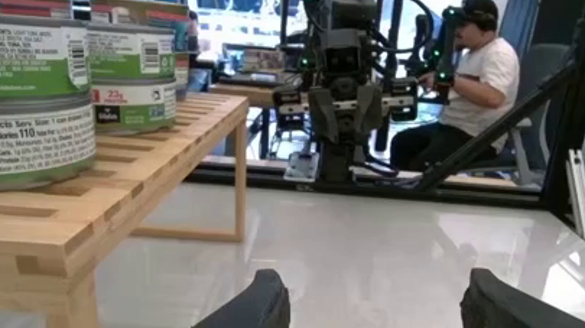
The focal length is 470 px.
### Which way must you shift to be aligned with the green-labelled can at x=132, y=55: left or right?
left

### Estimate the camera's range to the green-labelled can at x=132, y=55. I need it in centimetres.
30.5

